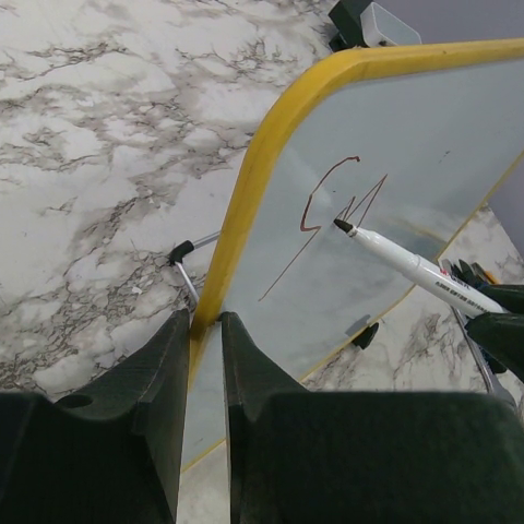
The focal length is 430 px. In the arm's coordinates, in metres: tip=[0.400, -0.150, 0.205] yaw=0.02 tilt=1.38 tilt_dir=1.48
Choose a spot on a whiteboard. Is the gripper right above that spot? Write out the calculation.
Whiteboard: pixel (404, 153)
Where the gripper would land: (205, 321)
Error right in the picture ≈ 0.055 m
Error up in the picture ≈ 0.057 m
Picture right, in the arm's axes = (cos(yaw), sin(yaw)) = (cos(0.02), sin(0.02)) = (1.000, 0.020)
Picture up, in the arm's axes = (-sin(yaw), cos(yaw)) = (-0.020, 1.000)
Move = error right × picture right + error up × picture up = 0.055 × (1.000, 0.020) + 0.057 × (-0.020, 1.000) = (0.054, 0.058) m
Target = tip + move = (0.400, -0.150) + (0.054, 0.058) = (0.454, -0.092) m
Distance to move = √(0.054² + 0.058²) = 0.079 m
Lined up (within 0.02 m)? 0.079 ≥ 0.02, so no
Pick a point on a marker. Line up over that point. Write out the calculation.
Marker: pixel (421, 272)
Where the gripper would land: (205, 321)
Error right in the picture ≈ 0.073 m
Error up in the picture ≈ 0.020 m
Picture right, in the arm's axes = (cos(yaw), sin(yaw)) = (cos(0.02), sin(0.02)) = (1.000, 0.020)
Picture up, in the arm's axes = (-sin(yaw), cos(yaw)) = (-0.020, 1.000)
Move = error right × picture right + error up × picture up = 0.073 × (1.000, 0.020) + 0.020 × (-0.020, 1.000) = (0.073, 0.021) m
Target = tip + move = (0.400, -0.150) + (0.073, 0.021) = (0.473, -0.129) m
Distance to move = √(0.073² + 0.021²) = 0.076 m
Lined up already (within 0.02 m)? 0.076 ≥ 0.02, so no
